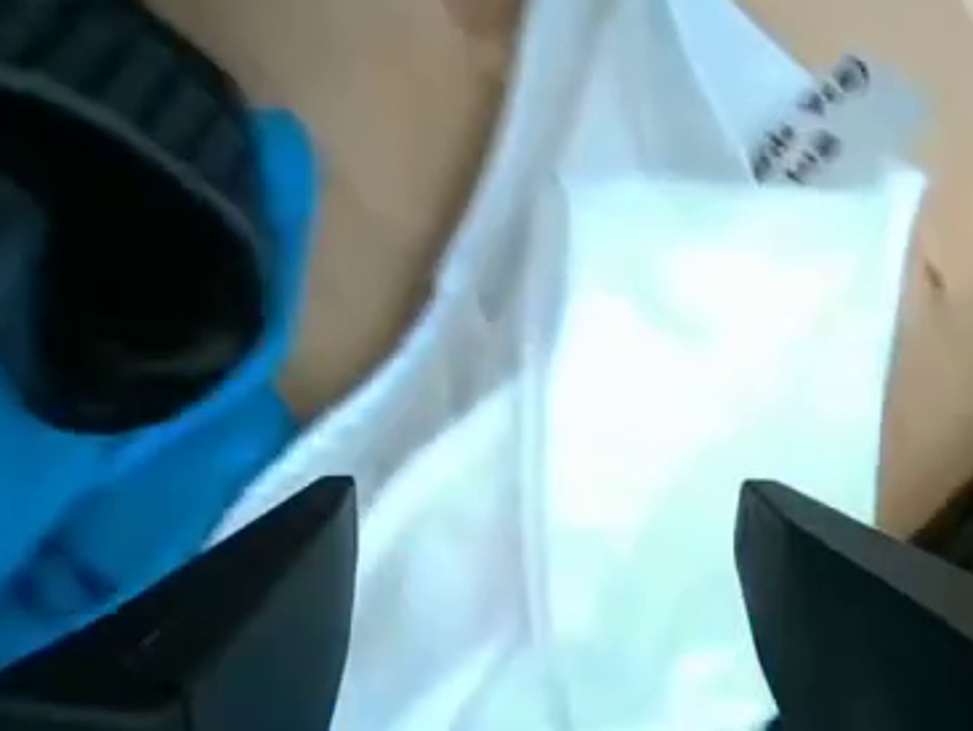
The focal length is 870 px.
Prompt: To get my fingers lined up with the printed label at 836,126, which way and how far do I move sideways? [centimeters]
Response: About 9.2 cm right.

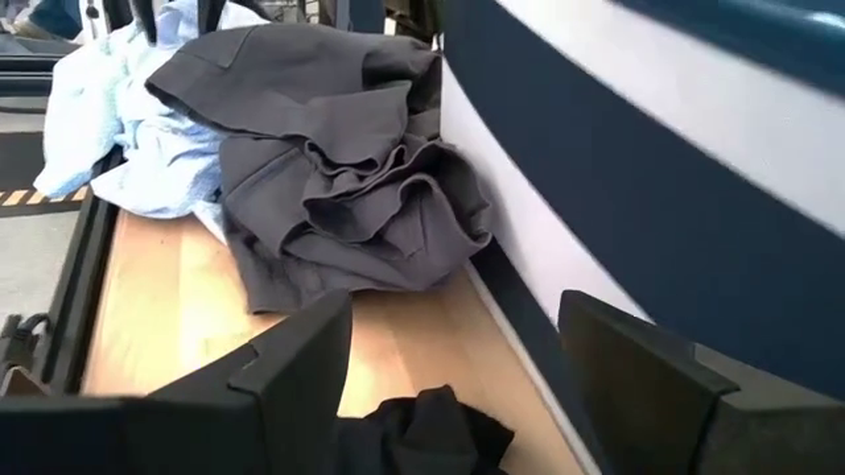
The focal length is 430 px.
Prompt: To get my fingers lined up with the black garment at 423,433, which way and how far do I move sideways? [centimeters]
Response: About 1.1 cm left.

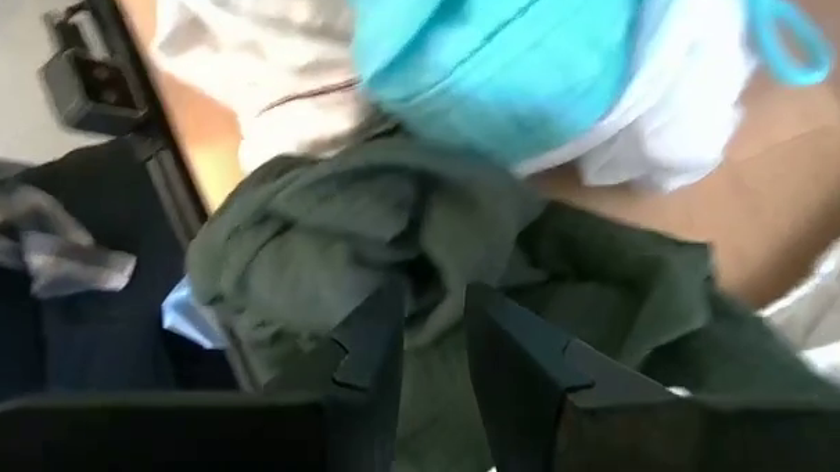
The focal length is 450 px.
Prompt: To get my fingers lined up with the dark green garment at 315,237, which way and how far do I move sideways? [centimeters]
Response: About 4.1 cm left.

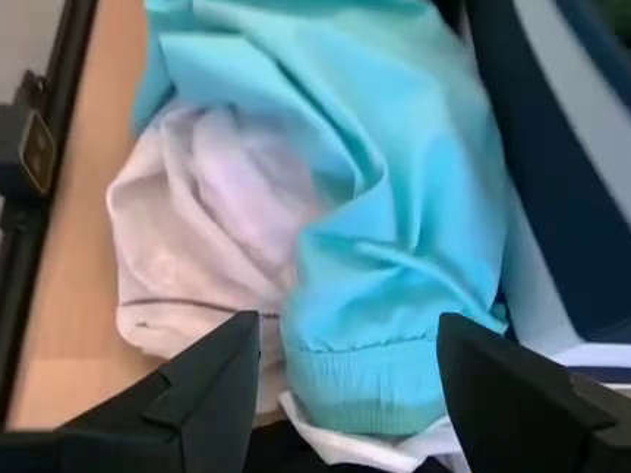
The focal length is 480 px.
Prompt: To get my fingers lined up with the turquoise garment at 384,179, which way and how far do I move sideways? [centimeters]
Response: About 1.8 cm right.

